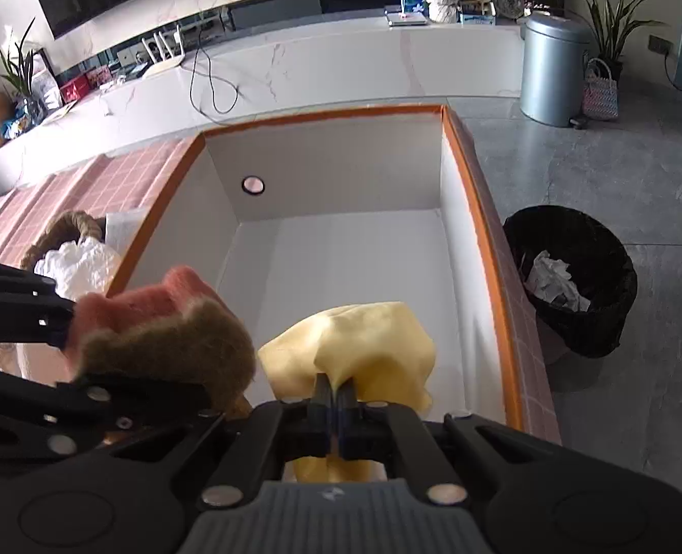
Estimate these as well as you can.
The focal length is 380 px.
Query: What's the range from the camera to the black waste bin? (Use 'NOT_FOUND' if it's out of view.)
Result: Close to 63.7 centimetres.
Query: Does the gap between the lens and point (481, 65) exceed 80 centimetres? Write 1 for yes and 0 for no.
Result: 1
